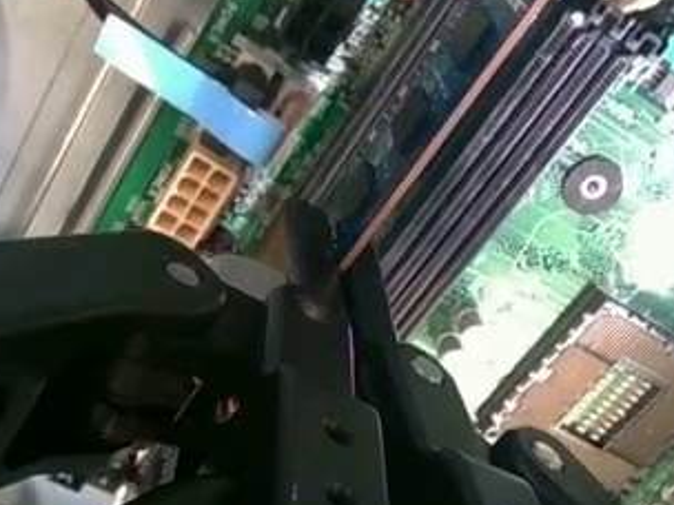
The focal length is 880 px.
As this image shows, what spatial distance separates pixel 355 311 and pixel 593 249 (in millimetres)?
70

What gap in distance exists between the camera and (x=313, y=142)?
167mm

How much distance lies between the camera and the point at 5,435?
0.308ft

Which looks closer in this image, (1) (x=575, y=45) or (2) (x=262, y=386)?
(2) (x=262, y=386)

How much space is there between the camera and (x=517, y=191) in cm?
16.9

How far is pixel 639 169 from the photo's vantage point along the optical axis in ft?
0.57

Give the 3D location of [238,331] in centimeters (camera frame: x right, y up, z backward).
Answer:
(-1.3, -1.0, -11.5)

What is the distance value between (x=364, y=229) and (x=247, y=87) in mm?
33

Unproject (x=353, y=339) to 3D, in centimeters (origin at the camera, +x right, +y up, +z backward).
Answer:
(0.2, -1.3, -12.9)

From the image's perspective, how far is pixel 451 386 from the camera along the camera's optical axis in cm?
12.7

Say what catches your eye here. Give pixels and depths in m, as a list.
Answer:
- ram (455, 118): 0.162 m

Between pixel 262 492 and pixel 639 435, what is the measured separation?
14.4 centimetres

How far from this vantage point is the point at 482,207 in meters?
0.17

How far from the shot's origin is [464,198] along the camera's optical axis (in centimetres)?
17.0

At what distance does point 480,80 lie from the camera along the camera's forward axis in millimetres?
159

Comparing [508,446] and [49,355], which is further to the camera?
[508,446]

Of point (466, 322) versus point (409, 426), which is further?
point (466, 322)
